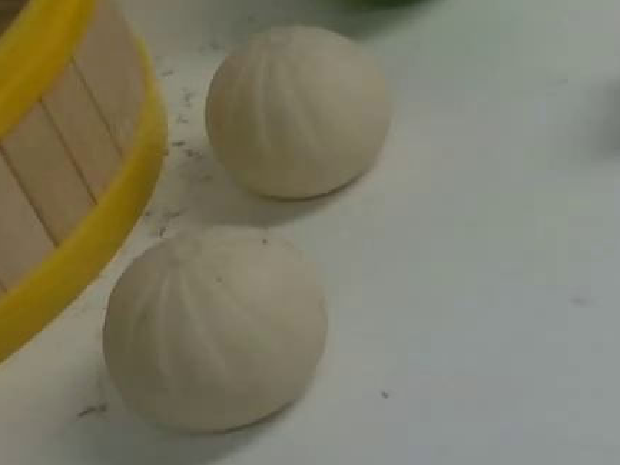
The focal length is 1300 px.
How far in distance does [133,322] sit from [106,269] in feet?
0.243

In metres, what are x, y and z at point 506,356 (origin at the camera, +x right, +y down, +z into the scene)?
(0.045, 0.029, 0.299)

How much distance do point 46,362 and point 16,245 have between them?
0.032 m

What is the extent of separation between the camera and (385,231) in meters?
0.347

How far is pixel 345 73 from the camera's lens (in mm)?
351

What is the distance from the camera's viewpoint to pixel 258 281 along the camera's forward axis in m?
0.296

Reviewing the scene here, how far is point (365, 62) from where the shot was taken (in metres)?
0.358

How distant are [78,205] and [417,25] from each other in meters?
0.129

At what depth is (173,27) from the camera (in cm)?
46.3

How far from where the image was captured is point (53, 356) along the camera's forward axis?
35.0 cm

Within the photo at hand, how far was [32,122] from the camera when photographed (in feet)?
1.110

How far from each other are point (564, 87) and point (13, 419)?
17.4 cm

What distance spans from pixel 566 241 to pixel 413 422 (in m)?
0.065

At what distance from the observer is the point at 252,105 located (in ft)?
1.156

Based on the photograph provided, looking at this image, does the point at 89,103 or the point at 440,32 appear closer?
the point at 89,103

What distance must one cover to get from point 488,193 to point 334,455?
9.1cm

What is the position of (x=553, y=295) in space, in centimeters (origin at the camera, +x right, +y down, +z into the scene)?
(5.8, 1.5, 30.9)

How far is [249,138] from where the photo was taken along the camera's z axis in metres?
0.354

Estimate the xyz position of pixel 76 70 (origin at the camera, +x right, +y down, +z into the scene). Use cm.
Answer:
(-5.9, -4.2, 35.3)
